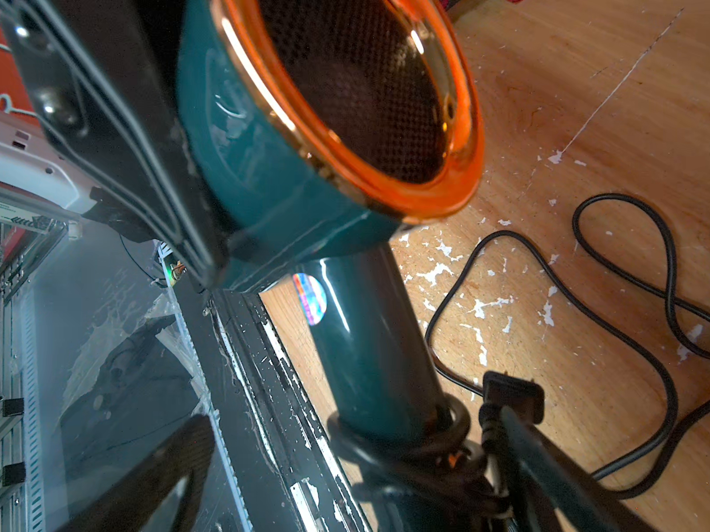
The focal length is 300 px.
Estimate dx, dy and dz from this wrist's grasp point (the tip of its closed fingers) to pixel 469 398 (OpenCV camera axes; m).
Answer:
(0.102, 0.063, 0.175)

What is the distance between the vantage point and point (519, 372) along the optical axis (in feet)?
0.858

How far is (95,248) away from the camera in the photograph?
0.587m

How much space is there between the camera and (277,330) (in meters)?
0.371

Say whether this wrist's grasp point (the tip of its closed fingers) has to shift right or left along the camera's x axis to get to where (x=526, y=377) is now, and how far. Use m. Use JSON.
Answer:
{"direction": "right", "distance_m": 0.146}

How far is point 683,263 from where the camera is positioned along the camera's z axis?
23.5 centimetres

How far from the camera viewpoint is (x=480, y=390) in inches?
10.58

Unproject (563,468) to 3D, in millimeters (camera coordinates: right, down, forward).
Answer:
(48, 44, 70)

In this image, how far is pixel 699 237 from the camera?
23.5 centimetres

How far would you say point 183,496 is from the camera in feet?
0.274

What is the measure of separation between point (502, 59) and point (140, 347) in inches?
24.38

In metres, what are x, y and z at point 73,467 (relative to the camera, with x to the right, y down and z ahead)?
(-0.423, 0.282, 0.456)

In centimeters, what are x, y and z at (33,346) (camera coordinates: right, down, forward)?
(-63.1, 14.6, 58.7)

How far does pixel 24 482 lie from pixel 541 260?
0.810 metres

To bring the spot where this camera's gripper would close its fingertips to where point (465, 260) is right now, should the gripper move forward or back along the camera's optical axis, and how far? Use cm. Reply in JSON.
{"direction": "forward", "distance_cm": 20.6}

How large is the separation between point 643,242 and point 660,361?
3.52 inches

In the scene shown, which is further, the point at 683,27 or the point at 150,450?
the point at 150,450

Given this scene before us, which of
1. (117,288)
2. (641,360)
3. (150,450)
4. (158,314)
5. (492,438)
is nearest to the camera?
(492,438)

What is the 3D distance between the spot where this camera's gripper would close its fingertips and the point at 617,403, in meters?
0.248

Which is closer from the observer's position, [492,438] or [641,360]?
[492,438]

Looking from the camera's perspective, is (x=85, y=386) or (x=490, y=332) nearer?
(x=490, y=332)

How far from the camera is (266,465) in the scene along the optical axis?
1.095 ft

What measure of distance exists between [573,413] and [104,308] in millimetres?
679

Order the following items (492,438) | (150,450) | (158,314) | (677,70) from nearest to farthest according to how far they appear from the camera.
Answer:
(492,438) → (677,70) → (150,450) → (158,314)

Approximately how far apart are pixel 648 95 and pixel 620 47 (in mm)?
60

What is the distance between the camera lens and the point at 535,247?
0.280m

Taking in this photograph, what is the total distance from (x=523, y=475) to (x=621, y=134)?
0.325 meters
